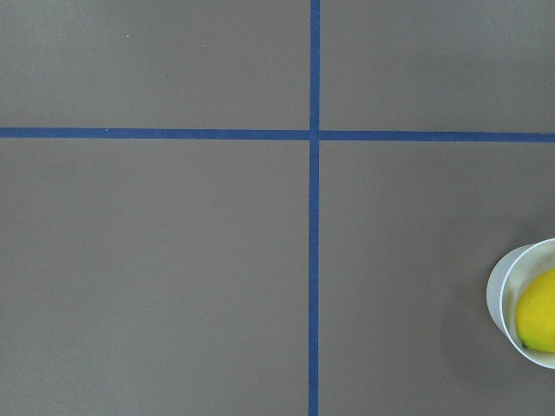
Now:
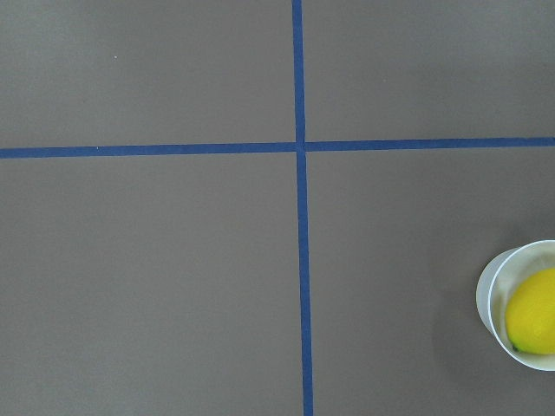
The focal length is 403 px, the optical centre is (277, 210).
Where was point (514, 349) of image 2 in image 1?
[524, 347]
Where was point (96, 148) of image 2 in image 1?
[105, 130]
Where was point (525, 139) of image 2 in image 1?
[542, 136]
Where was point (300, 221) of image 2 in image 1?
[311, 211]
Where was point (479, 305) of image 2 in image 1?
[489, 302]
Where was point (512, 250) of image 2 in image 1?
[526, 247]
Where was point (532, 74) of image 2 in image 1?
[551, 69]
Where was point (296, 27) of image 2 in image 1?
[313, 12]
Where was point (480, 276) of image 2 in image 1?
[491, 273]
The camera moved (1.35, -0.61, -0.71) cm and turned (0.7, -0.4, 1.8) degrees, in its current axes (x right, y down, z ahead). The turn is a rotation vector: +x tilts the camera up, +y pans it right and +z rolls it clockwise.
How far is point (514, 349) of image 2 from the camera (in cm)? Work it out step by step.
Same point in image 1: (524, 347)
Lens distortion: small
With the camera's turn undone = (524, 347) rotated by (-0.7, 0.4, -1.8) degrees = (533, 345)
Shift in x = 533 − 514 = 19 px
Pixels from centre = 533 − 277 = 256 px
Depth = (focal length × move right − pixels from centre × move ahead) / shift = (403 × 1.35 − 256 × (-0.71)) / 19 = (544.05 − (-181.76)) / 19 = 725.81 / 19 = 38.2 cm
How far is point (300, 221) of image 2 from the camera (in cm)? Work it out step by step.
Same point in image 1: (311, 211)
Lens distortion: small
With the camera's turn undone = (311, 211) rotated by (-0.7, 0.4, -1.8) degrees = (314, 215)
Shift in x = 314 − 300 = 14 px
Pixels from centre = 314 − 277 = 37 px
Depth = (focal length × move right − pixels from centre × move ahead) / shift = (403 × 1.35 − 37 × (-0.71)) / 14 = (544.05 − (-26.27)) / 14 = 570.32 / 14 = 40.7 cm
